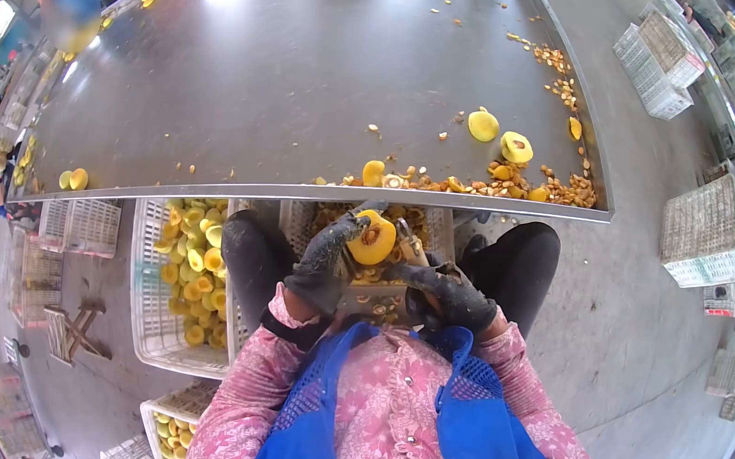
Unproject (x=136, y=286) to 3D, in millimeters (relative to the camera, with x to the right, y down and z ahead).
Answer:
(-635, 155, 584)

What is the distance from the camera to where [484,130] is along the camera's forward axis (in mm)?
451

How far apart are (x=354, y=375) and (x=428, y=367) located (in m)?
0.083

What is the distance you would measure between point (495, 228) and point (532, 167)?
1.298 ft

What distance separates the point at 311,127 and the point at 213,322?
64.8cm

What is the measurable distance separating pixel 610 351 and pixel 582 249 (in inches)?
17.98

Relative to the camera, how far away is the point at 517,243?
433 mm

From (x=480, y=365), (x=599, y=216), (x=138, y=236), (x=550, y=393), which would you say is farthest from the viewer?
(x=550, y=393)

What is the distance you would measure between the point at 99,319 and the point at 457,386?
145.0 centimetres

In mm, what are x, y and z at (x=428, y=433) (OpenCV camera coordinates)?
(54, 175, 196)

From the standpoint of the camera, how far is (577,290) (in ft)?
2.617

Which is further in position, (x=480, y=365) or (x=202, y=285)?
(x=202, y=285)

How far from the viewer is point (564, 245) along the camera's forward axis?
2.656ft

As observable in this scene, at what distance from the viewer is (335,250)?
0.318 metres

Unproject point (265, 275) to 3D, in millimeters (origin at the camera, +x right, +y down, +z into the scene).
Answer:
(-156, 71, 416)

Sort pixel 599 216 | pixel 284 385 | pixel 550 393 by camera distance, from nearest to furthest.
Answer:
1. pixel 284 385
2. pixel 599 216
3. pixel 550 393

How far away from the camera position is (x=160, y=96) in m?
0.516

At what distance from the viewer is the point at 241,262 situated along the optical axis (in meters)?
0.405

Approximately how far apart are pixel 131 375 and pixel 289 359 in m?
1.140

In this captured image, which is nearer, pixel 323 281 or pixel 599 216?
pixel 323 281

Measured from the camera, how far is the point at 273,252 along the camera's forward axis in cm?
43.7

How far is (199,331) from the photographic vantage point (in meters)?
0.724

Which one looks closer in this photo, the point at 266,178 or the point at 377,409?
the point at 377,409
